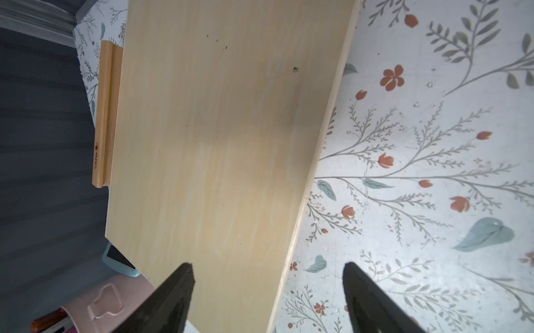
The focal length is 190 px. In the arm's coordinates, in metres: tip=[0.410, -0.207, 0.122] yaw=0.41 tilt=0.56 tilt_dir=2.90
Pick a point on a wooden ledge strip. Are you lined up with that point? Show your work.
Wooden ledge strip: pixel (105, 115)
Going straight down, the gripper lands at: (296, 229)
Error right in the image ≈ -0.285 m
Error up in the image ≈ 0.094 m
Image right, in the arm's axes = (cos(yaw), sin(yaw)) = (cos(0.41), sin(0.41)) = (0.917, 0.399)
Image up, in the arm's axes = (-sin(yaw), cos(yaw)) = (-0.399, 0.917)
Move = error right · image right + error up · image up = -0.285 · (0.917, 0.399) + 0.094 · (-0.399, 0.917) = (-0.299, -0.028) m
New position = tip + move = (0.410, -0.207) + (-0.299, -0.028) = (0.111, -0.235) m
Length of the move = √((-0.299)² + (-0.028)²) = 0.300 m
Lined up (within 0.02 m)? 0.300 ≥ 0.02, so no
